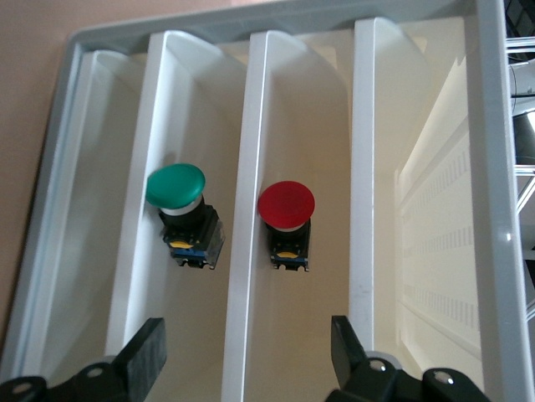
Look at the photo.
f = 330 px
Prompt: Which direction should a lid resting on the red-capped button @ (287, 204) be shifted in the image to cover the green-capped button @ (175, 186) instead, right or left?
Response: left

Prompt: After a left-right flip of the image, is the red-capped button @ (287, 204) to the left or right of the green-capped button @ (175, 186)?
Response: left

